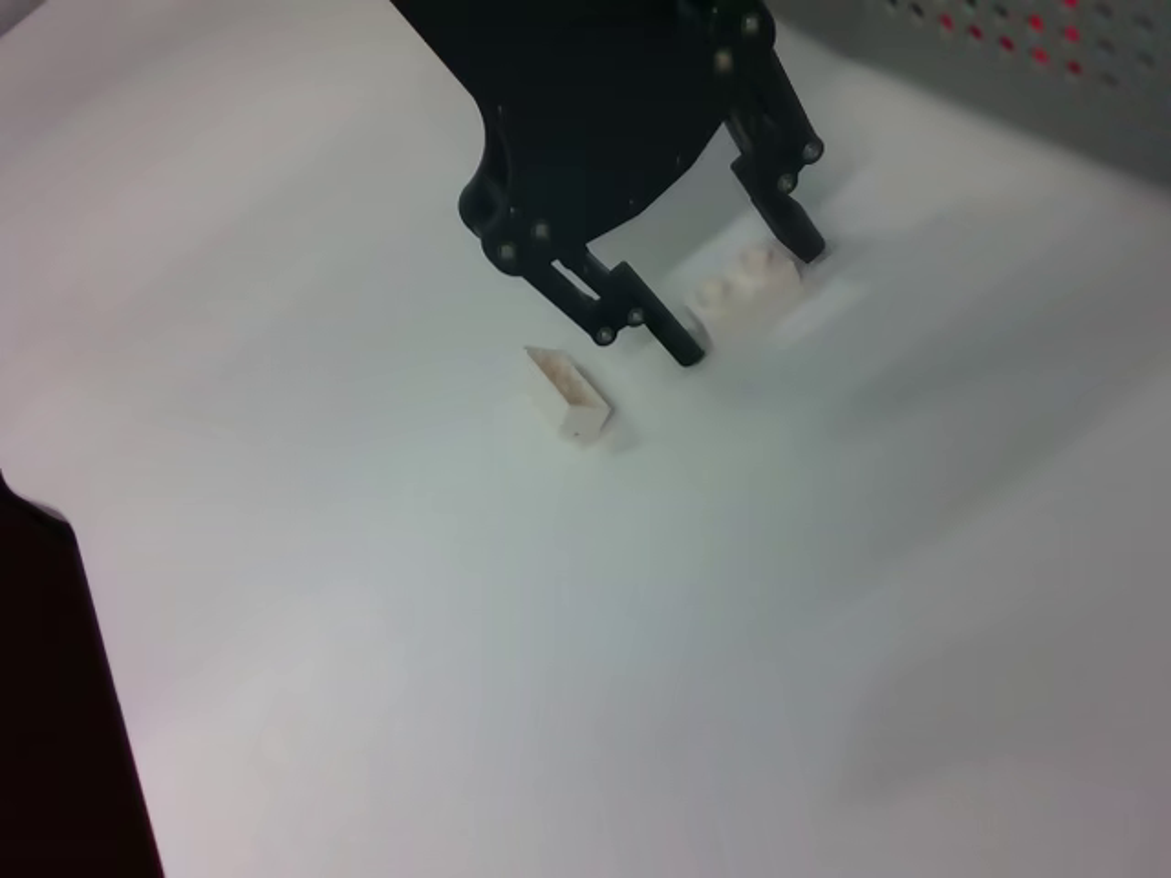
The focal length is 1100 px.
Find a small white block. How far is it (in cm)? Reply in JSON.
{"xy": [562, 394], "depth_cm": 33.3}
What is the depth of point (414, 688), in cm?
30.8
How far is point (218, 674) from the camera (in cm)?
34.3
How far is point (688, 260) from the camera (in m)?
0.347
